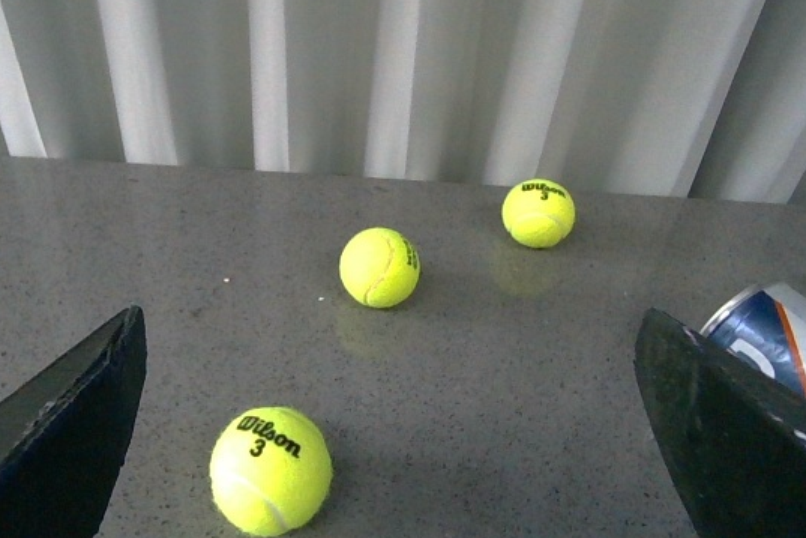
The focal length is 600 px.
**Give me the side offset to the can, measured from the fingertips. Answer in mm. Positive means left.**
-218

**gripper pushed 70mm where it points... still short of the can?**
Yes

